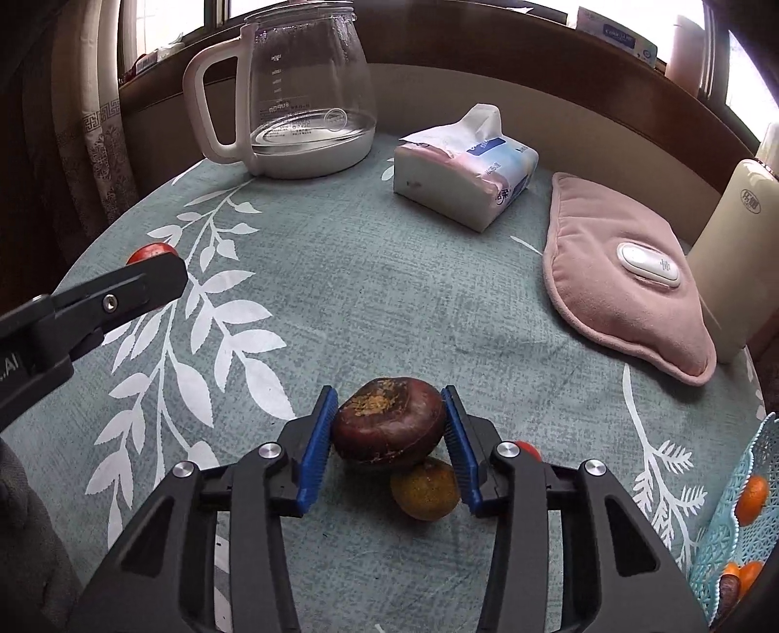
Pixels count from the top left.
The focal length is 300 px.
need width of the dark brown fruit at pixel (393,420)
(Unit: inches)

1.6 in.

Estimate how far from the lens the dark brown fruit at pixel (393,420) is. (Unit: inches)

3.7 in.

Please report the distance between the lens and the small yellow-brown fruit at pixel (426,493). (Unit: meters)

0.092 m.

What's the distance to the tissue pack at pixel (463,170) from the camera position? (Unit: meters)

0.193 m.

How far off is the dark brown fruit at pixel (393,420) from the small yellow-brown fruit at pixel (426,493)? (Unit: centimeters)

3.0 cm.

